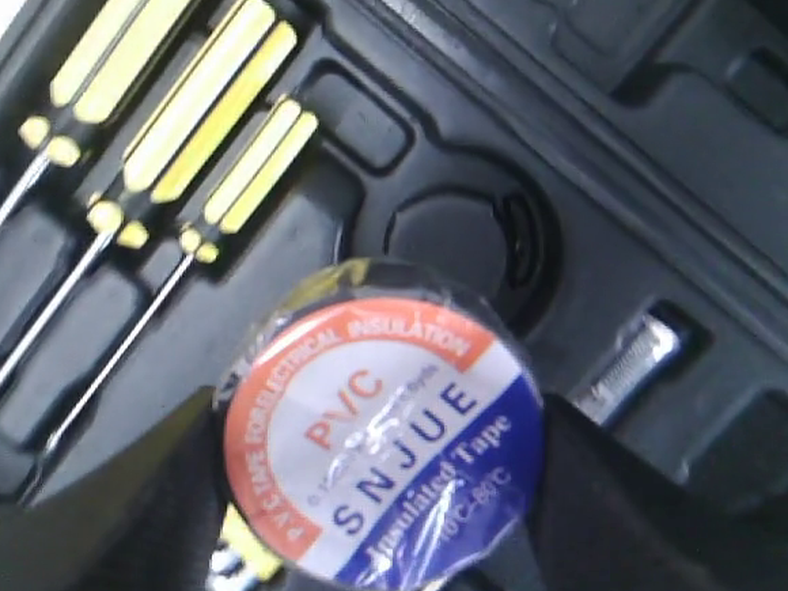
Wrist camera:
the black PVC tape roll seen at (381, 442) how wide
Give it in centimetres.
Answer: 5.2 cm
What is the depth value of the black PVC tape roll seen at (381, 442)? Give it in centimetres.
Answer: 10.7 cm
